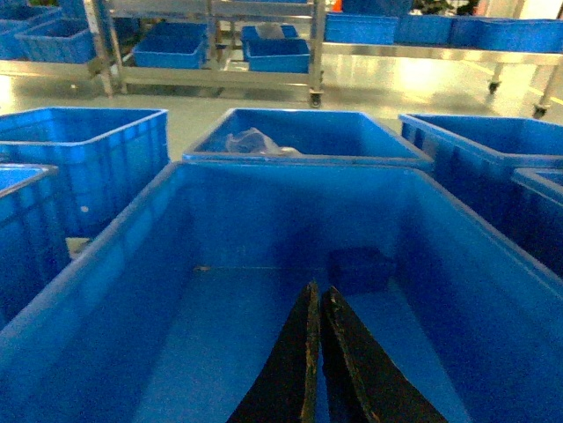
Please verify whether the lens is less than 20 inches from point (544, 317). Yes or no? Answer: yes
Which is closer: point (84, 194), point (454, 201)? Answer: point (454, 201)
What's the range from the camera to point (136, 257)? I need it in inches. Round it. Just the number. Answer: 12
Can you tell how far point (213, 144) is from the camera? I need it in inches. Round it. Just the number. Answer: 24
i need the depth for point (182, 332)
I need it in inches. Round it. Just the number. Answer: 16
